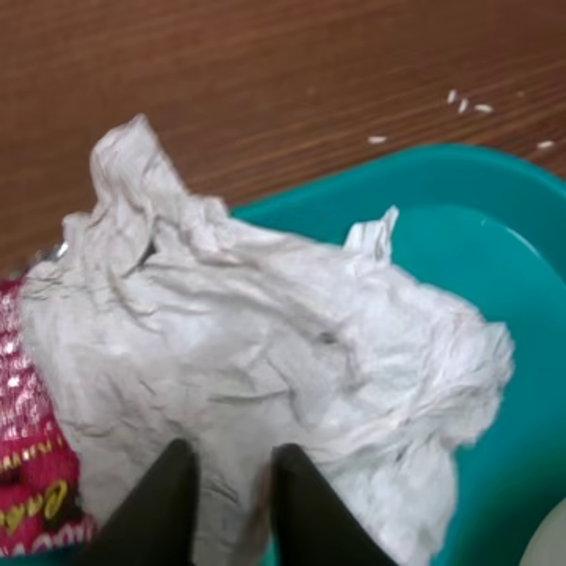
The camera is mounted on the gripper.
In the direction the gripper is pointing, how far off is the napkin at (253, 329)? I'd say 0.026 meters.
